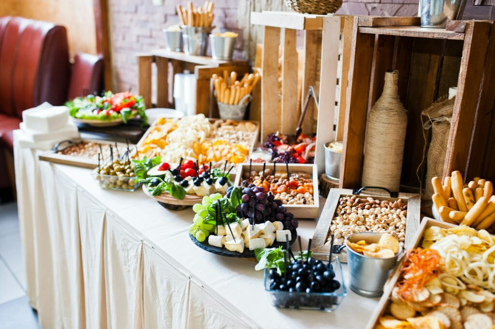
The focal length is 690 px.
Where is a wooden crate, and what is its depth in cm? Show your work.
Position in the image: (310, 72)
Endpoints: (301, 14), (318, 171)
Size in the image = sqrt((318 - 301)**2 + (171 - 14)**2) = 158 px
Actual size ~ 48.4 cm
Depth = focal length * actual size / size in the image = 690 * 48.4 / 158 = 211.4 cm
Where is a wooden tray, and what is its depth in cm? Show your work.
Position in the image: (211, 121)
Endpoints: (141, 137), (259, 132)
Size in the image = sqrt((259 - 141)**2 + (137 - 132)**2) = 118 px
Actual size ~ 37.6 cm
Depth = focal length * actual size / size in the image = 690 * 37.6 / 118 = 219.9 cm
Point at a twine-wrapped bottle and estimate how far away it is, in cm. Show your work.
Position in the image: (385, 137)
Endpoints: (380, 186), (392, 71)
Size in the image = sqrt((392 - 380)**2 + (186 - 71)**2) = 116 px
Actual size ~ 28.4 cm
Depth = focal length * actual size / size in the image = 690 * 28.4 / 116 = 168.9 cm
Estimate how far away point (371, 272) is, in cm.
139.4
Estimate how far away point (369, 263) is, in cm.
137.7
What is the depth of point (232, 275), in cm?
150.1
